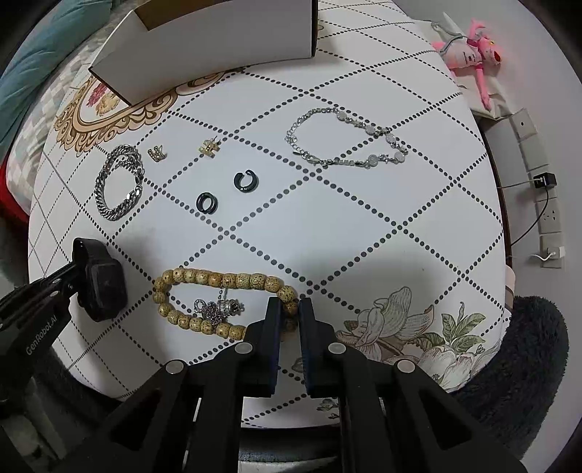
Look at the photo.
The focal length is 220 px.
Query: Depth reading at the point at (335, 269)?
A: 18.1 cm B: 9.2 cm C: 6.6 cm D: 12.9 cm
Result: D: 12.9 cm
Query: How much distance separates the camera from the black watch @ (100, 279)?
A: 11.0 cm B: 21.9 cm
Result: A: 11.0 cm
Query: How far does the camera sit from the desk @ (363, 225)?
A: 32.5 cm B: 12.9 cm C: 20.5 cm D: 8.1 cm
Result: B: 12.9 cm
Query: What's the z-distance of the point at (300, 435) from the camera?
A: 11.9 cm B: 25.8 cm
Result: A: 11.9 cm
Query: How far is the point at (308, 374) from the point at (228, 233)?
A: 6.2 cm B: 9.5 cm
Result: B: 9.5 cm
